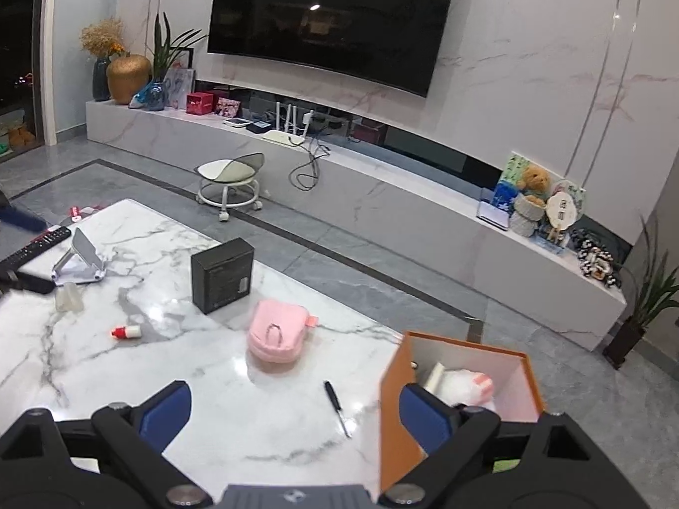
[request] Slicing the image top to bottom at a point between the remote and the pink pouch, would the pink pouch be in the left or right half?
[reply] Right.
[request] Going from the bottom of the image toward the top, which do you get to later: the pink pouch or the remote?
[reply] The remote.
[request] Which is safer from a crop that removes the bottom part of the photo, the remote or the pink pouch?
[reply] The remote.
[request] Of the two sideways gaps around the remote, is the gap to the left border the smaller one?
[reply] Yes.
